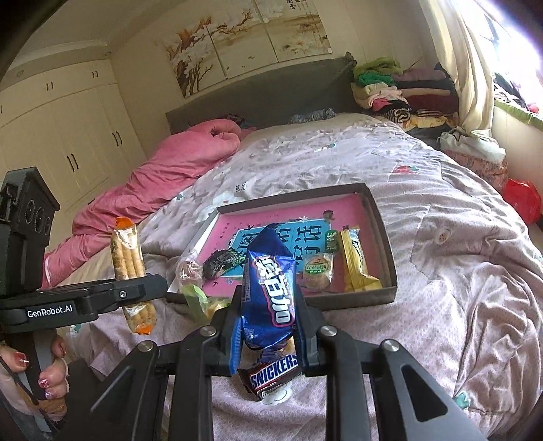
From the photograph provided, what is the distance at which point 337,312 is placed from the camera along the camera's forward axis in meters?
0.191

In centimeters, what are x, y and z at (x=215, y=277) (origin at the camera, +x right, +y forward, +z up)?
(-7.6, 28.4, -5.7)

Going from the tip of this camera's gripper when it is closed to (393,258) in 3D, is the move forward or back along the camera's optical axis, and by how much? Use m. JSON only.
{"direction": "forward", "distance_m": 0.057}

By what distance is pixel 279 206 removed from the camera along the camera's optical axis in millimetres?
394

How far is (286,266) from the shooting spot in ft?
0.333

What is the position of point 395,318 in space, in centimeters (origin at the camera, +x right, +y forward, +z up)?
(12.1, 16.2, -7.7)

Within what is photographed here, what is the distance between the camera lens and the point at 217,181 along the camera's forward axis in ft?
2.318

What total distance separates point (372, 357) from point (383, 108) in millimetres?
1734

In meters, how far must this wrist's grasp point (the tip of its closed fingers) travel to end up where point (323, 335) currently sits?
0.058

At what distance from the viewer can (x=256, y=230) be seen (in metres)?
0.366

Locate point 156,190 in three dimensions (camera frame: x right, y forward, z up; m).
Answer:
(-0.441, 0.718, 0.184)

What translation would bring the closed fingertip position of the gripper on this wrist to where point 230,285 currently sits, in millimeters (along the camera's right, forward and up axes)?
(-54, 147, -30)

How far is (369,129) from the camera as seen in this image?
77.1cm

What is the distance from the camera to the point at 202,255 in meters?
0.354

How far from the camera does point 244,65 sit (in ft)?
5.528

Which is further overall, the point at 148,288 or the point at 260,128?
the point at 260,128

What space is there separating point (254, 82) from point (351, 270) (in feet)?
7.255

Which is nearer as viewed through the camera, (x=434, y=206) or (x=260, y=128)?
(x=434, y=206)

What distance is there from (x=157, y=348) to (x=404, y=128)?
1682 mm

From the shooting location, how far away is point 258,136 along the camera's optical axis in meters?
1.484

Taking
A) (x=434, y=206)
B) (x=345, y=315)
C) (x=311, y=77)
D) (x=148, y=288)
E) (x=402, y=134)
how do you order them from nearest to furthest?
(x=148, y=288) → (x=345, y=315) → (x=434, y=206) → (x=402, y=134) → (x=311, y=77)

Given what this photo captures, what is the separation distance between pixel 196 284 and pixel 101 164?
259.4 cm

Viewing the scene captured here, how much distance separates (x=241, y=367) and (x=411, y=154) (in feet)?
2.112

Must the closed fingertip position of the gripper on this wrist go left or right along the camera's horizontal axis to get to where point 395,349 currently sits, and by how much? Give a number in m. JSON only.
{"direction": "right", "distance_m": 0.048}

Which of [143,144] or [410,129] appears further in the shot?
[143,144]

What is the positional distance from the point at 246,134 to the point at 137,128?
1.818 metres

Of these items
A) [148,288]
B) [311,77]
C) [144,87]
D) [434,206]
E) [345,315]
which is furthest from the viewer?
[144,87]
